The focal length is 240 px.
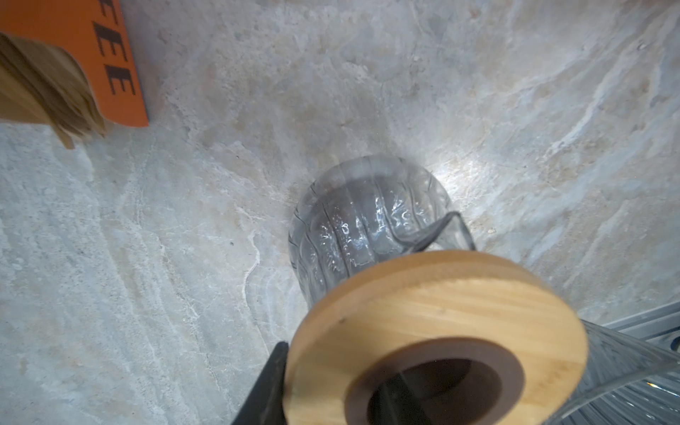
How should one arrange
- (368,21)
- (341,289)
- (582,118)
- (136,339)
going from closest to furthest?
(341,289) → (368,21) → (582,118) → (136,339)

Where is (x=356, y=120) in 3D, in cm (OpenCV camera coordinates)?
(1.3, -5.6, 14.5)

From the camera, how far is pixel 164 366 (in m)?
0.234

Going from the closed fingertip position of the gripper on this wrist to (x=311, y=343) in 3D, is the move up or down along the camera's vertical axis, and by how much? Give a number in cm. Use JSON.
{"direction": "up", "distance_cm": 1.9}

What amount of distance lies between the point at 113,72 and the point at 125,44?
0.87 inches

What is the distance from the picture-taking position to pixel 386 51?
131 millimetres

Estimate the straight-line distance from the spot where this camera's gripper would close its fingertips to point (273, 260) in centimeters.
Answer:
10.5

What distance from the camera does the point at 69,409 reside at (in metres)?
0.259

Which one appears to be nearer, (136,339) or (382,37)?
(382,37)

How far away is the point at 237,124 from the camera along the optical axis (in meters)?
0.143

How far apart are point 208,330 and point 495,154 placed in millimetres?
265

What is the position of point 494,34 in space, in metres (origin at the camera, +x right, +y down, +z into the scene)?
(0.087, -0.093, 0.129)

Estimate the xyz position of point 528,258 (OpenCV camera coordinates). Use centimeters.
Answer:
(15.9, 3.1, 19.5)

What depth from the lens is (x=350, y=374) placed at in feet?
0.231

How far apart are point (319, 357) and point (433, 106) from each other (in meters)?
0.141

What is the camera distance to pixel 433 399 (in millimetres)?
96

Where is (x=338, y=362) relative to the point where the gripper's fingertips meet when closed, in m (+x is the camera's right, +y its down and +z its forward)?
(0.002, -0.012, -0.026)

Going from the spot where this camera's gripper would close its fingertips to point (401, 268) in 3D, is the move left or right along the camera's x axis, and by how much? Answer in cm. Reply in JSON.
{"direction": "right", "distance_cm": 1.9}

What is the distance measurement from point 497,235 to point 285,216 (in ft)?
0.534

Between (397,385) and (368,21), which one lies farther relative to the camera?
(368,21)

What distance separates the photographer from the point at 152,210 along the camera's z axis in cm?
16.4

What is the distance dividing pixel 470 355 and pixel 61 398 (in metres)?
0.399

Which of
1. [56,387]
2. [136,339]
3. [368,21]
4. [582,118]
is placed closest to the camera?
[368,21]

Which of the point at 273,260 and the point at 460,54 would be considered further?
the point at 273,260

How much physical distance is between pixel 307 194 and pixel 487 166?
4.87 inches

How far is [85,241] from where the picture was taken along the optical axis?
0.172 meters

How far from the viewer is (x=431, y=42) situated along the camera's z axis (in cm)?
13.0
